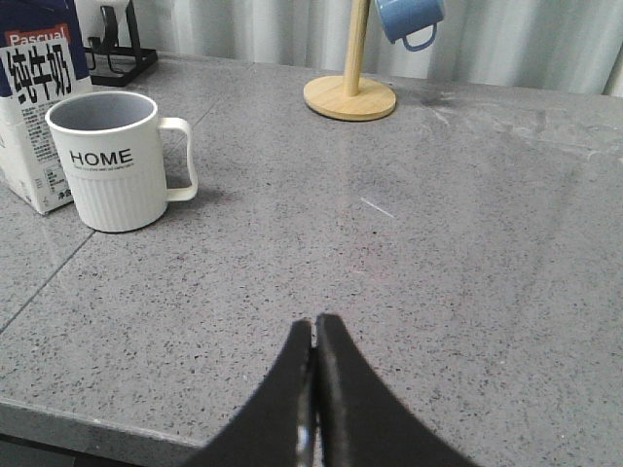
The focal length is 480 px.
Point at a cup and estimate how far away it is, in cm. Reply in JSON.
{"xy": [110, 161], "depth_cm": 37.1}
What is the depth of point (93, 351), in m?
0.32
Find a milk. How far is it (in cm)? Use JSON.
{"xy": [38, 108], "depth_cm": 39.3}
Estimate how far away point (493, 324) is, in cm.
34.6
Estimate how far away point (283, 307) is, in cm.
35.1
